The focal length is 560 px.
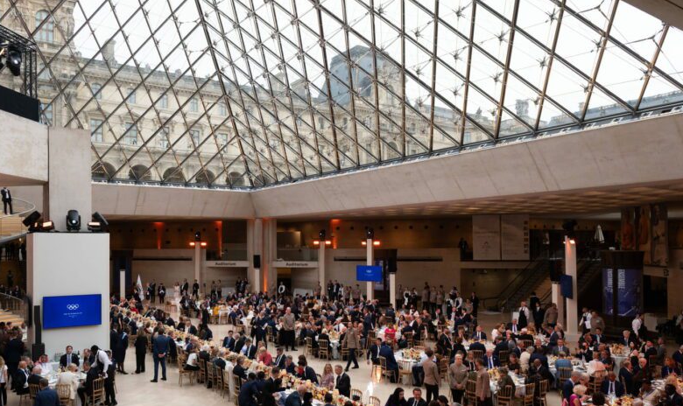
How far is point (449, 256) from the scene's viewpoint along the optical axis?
33.9m

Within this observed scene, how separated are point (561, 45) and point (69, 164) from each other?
14.7 metres

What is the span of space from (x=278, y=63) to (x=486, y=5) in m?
12.8

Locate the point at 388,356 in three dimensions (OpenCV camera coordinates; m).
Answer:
(1.24, 4.07, 14.90)

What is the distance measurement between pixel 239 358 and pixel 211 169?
21.6 metres

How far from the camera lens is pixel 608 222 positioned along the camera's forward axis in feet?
139

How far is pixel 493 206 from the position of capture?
23905 mm

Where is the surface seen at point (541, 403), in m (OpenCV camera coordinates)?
(4.46, 4.48, 12.57)

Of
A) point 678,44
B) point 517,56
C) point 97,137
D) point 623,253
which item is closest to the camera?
point 678,44

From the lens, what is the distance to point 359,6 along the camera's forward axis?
69.1ft

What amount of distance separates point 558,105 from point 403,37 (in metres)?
6.21

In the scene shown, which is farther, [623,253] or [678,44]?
[623,253]

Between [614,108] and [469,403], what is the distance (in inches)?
358

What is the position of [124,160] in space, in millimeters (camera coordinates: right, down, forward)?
(-11723, -2296, 30329)

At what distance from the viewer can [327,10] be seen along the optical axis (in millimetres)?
22558

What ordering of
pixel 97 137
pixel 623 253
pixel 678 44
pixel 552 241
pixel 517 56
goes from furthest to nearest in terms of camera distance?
pixel 552 241 > pixel 97 137 > pixel 623 253 > pixel 517 56 > pixel 678 44

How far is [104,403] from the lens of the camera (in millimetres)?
13284

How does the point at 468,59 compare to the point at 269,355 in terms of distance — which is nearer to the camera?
the point at 269,355

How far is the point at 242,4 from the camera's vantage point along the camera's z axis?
88.3 ft

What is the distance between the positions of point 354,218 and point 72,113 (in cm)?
1755

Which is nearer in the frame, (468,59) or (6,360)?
(6,360)

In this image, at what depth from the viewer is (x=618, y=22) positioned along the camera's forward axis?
1426 centimetres

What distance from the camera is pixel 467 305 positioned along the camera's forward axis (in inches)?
1004
